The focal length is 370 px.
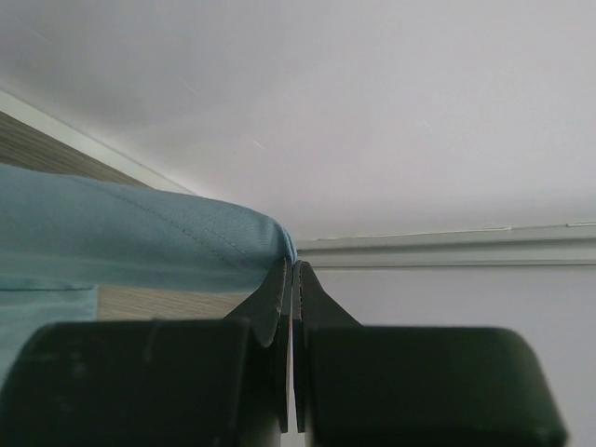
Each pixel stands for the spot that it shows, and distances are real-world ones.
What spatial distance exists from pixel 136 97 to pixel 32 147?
0.07 meters

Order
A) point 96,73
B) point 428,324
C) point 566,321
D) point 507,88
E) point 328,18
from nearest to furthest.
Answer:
point 328,18, point 507,88, point 96,73, point 566,321, point 428,324

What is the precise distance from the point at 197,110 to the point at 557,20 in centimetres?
17.4

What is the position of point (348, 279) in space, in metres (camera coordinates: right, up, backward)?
(0.055, -0.063, -0.408)

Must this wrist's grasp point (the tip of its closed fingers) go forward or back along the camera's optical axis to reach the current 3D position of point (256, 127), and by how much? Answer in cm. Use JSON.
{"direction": "forward", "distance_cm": 7.4}

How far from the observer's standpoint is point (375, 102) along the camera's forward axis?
187 millimetres

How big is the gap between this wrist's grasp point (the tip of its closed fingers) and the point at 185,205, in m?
0.05

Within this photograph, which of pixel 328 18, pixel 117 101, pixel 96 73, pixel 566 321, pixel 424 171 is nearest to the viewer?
pixel 328 18

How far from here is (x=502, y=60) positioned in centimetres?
15.0

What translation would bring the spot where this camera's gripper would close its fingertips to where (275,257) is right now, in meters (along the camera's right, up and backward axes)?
(-0.008, 0.003, -0.008)

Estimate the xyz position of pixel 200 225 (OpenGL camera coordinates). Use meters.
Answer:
(-0.042, -0.001, -0.155)

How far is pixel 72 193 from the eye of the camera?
0.15 metres

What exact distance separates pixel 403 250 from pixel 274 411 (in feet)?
1.06

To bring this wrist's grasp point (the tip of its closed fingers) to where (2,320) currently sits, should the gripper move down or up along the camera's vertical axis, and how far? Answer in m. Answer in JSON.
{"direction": "down", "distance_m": 0.044}

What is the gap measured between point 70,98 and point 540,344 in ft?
1.26

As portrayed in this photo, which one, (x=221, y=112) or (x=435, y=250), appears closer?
(x=221, y=112)

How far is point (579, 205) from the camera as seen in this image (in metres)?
0.26

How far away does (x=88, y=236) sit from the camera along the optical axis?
145mm

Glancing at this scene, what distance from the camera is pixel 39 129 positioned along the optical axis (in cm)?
22.4

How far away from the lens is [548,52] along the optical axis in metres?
0.14

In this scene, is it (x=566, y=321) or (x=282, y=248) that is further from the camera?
(x=566, y=321)

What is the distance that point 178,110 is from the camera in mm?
217

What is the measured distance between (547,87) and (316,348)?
0.591 feet

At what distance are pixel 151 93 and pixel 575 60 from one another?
203 mm

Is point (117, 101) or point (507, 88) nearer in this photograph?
point (507, 88)

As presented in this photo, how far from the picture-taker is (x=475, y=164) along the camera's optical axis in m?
0.23

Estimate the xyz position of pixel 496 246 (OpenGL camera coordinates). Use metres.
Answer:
(0.175, -0.020, -0.320)
